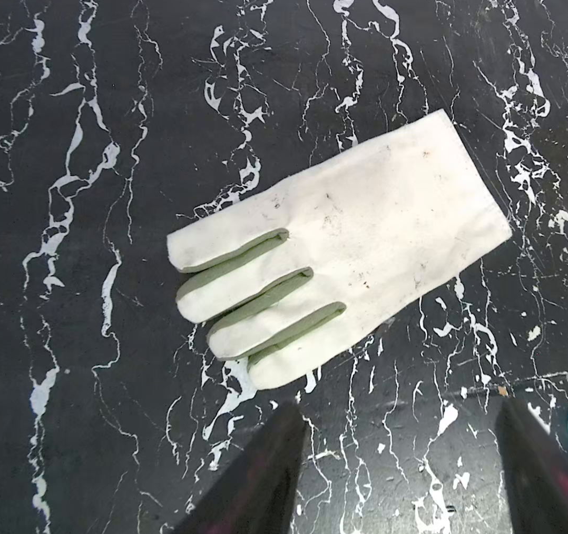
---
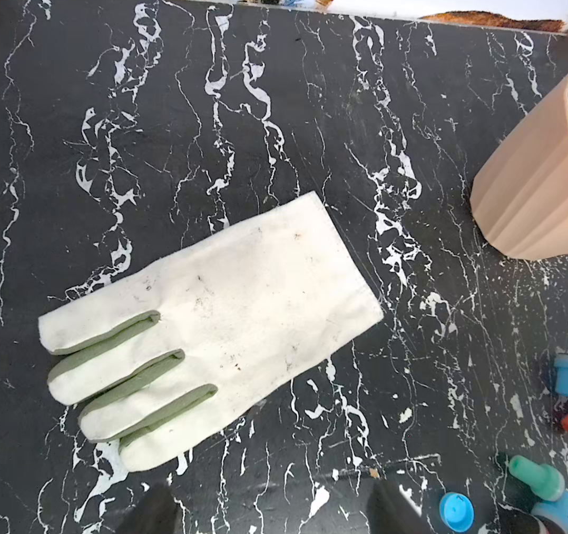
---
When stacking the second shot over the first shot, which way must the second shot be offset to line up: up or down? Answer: up
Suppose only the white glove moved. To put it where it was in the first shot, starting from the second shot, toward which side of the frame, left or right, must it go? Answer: right
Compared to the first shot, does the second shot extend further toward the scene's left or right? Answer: right
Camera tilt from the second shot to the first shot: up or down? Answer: down
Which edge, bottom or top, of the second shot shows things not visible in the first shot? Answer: top
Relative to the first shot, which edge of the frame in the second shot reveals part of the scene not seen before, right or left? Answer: right
